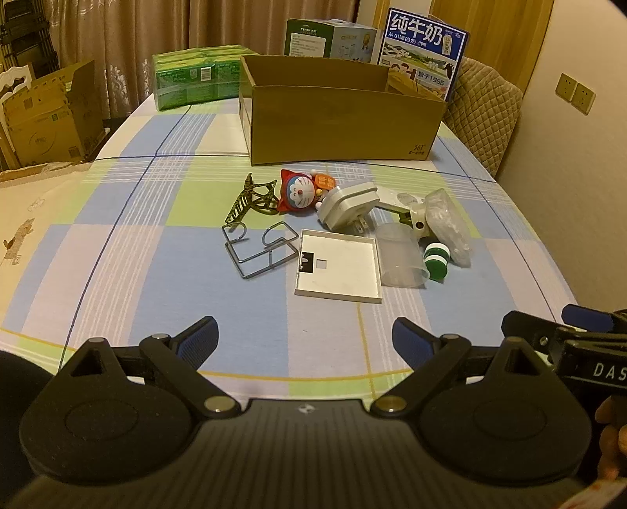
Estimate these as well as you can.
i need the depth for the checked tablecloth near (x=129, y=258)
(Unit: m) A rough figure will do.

0.29 m.

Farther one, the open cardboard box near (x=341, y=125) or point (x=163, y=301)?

The open cardboard box near (x=341, y=125).

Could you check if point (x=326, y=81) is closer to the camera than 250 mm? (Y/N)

N.

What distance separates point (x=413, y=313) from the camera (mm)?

288 mm.

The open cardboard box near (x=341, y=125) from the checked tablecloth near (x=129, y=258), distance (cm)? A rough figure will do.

35 cm.

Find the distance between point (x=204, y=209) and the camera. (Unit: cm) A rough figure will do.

36 cm.

